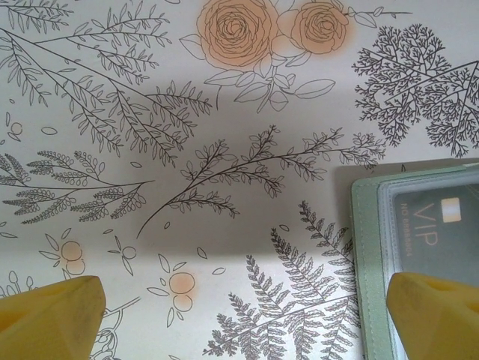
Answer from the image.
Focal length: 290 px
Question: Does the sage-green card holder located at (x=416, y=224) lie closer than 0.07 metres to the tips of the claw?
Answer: no

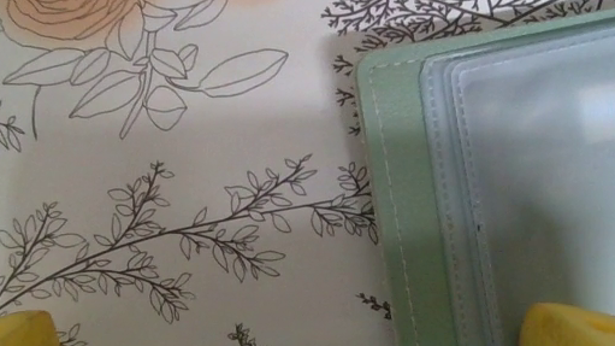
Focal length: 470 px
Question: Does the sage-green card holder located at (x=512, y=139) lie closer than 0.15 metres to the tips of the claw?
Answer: yes

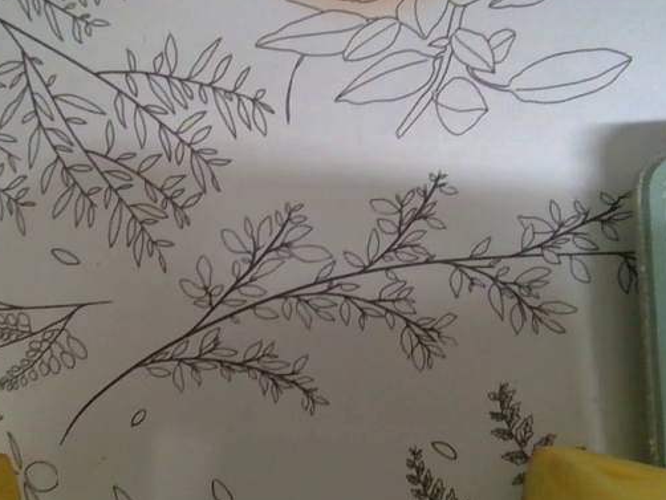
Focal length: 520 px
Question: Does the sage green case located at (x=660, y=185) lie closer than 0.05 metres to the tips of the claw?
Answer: no

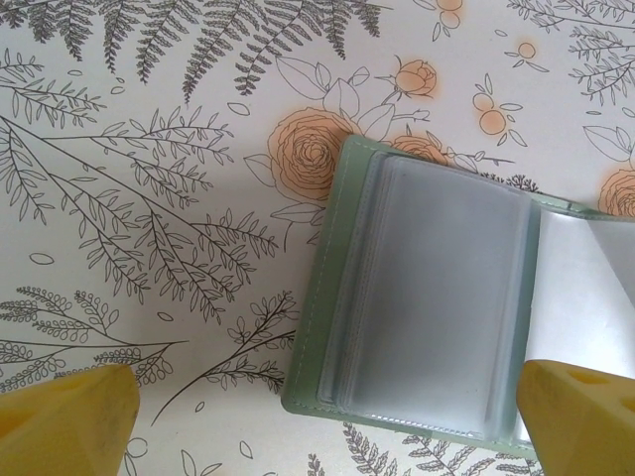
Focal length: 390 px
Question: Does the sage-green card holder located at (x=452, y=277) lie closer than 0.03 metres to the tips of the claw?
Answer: no

